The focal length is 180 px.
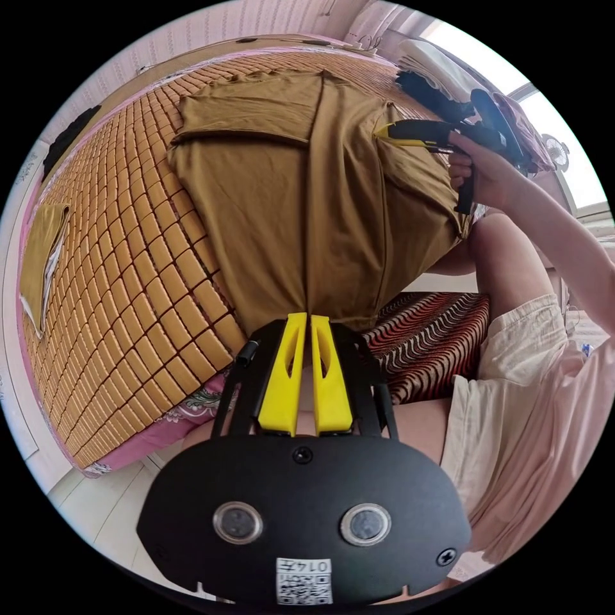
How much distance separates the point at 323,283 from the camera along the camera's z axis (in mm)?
189

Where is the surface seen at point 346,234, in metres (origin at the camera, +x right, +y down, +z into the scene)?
(0.041, -0.090, 0.190)

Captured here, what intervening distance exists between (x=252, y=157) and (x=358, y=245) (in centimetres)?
17.3

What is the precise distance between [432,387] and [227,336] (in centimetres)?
28.7

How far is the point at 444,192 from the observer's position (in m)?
0.22

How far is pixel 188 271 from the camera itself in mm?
157

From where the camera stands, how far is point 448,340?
0.25 m

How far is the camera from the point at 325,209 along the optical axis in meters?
0.18

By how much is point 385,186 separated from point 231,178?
20.1cm

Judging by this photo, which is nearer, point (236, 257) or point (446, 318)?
point (236, 257)

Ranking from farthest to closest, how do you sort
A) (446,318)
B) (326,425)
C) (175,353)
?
1. (446,318)
2. (175,353)
3. (326,425)

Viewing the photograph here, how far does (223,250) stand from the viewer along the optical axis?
162 millimetres

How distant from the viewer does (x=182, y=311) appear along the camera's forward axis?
0.16 metres

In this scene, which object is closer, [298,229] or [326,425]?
[326,425]

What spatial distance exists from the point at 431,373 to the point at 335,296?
191 mm

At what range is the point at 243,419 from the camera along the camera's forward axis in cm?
5.9

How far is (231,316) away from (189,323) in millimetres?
46

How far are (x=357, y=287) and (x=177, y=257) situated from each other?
0.20 m

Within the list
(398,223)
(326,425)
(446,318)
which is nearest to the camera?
(326,425)

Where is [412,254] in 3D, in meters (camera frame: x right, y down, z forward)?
(0.141, -0.083, 0.218)

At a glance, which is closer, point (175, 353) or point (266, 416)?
point (266, 416)

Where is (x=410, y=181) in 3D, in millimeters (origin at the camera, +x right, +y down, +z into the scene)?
(153, -202, 205)

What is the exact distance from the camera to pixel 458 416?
151mm
